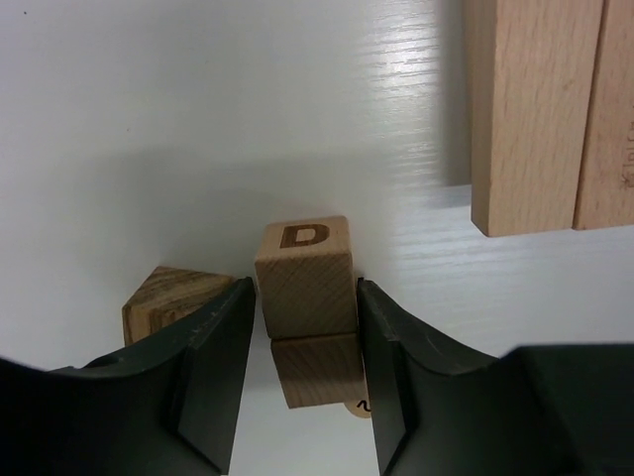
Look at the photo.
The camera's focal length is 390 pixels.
- From what you can see on screen, is the tower up or down from the block at [302, 260]? Answer in JSON.
- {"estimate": "up"}
- Horizontally in the photo, is the path from the block at [302, 260] to the tower to the right or to the left? Answer in JSON.
- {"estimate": "right"}
- Would the gripper, opening to 1 centimetre, be too small for the block at [302, 260]? Answer in JSON.
- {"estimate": true}
